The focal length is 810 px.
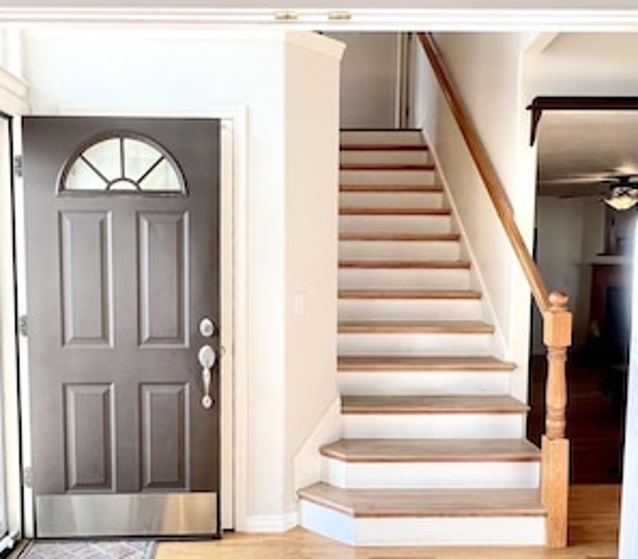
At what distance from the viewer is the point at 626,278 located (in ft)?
34.5

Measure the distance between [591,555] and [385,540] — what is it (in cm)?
96

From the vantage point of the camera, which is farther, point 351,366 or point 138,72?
point 351,366

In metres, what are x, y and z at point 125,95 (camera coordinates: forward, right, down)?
(3.83, -0.91, -0.85)

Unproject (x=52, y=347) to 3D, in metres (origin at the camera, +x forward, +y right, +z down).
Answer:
(3.75, -1.26, 0.32)

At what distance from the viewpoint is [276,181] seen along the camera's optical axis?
12.9ft

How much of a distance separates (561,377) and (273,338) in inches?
55.3

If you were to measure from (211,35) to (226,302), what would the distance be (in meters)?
1.23

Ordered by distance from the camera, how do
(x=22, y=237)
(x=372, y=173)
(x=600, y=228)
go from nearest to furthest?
(x=22, y=237) < (x=372, y=173) < (x=600, y=228)

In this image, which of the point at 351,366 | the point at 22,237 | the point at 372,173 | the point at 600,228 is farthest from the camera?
the point at 600,228

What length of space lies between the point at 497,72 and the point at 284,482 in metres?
2.75

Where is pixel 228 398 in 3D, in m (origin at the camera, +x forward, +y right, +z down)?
(3.91, -0.44, 0.59)

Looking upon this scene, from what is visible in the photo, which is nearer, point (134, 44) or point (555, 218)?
point (134, 44)

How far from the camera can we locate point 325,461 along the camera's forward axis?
418 cm

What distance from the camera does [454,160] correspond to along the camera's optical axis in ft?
19.0

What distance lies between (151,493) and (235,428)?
510mm

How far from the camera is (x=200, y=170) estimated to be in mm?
3785

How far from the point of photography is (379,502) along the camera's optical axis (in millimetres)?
3879

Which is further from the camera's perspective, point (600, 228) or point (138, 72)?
point (600, 228)

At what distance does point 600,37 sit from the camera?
13.6 feet

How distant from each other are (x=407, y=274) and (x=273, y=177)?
1.59 meters

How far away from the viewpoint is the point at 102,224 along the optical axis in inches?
148

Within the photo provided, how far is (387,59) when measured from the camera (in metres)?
7.78
